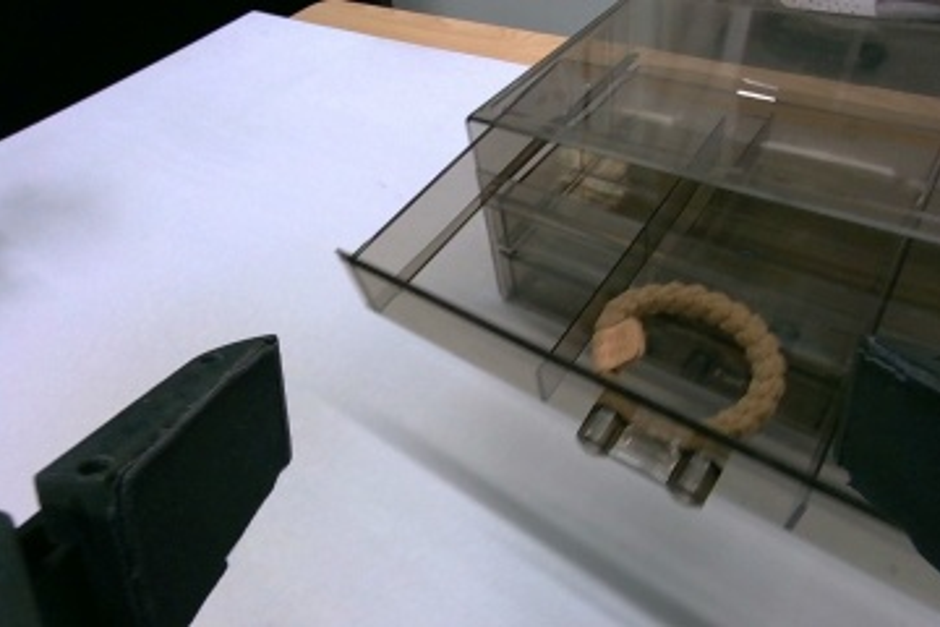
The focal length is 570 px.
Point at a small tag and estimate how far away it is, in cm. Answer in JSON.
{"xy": [617, 340], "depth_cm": 17.1}
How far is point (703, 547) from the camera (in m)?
0.202
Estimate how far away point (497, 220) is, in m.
0.251
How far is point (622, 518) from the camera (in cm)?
21.2
